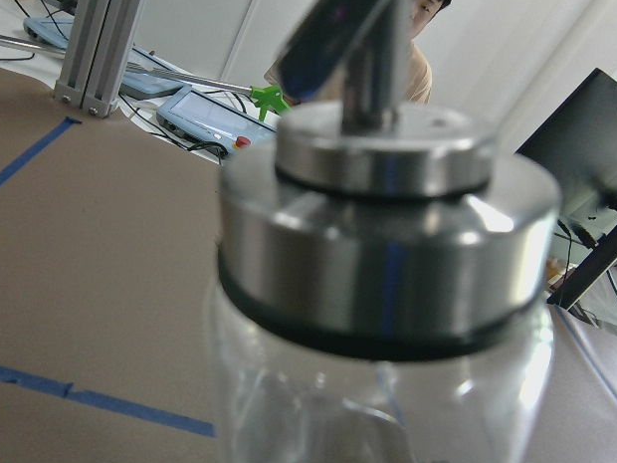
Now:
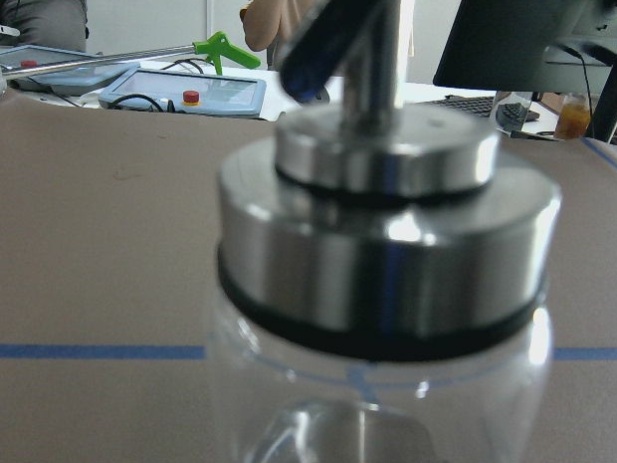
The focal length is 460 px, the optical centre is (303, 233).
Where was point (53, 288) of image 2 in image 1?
[190, 358]
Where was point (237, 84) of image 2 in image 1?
hidden
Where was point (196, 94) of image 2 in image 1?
[247, 141]
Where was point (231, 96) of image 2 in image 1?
hidden
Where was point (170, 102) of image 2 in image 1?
[222, 141]
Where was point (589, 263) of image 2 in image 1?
[561, 435]
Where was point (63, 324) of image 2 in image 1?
[205, 400]
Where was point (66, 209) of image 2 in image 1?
[184, 270]
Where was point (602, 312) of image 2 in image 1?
out of view
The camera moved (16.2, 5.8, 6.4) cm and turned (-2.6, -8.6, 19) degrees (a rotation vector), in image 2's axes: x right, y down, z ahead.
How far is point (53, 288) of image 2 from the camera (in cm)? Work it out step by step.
Match in image 1: (190, 358)
Lens distortion: small
Corrected for the turn = (190, 358) rotated by (2.6, 8.6, -19) degrees = (302, 352)
Parallax in x = 302 - 53 = 249 px
Pixels from centre = 302 - 303 = -1 px
Depth = (focal length · move right - pixels from centre · move ahead) / parallax = (460 · 16.2 - (-1) · 6.4) / 249 = (7452 - (-6.4)) / 249 = 7458.4 / 249 = 30.0 cm
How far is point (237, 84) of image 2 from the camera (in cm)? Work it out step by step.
Match in image 1: hidden, so can't triangulate
Depth by eye ≈ 99.5 cm
